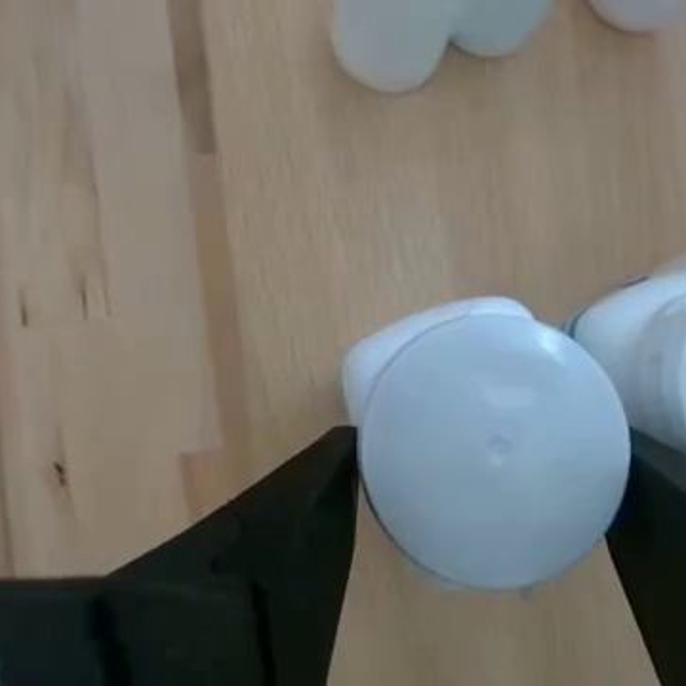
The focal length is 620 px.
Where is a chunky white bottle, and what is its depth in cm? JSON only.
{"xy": [391, 35], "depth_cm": 16.4}
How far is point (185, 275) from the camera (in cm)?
30.6
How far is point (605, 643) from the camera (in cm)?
17.5
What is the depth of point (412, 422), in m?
0.09
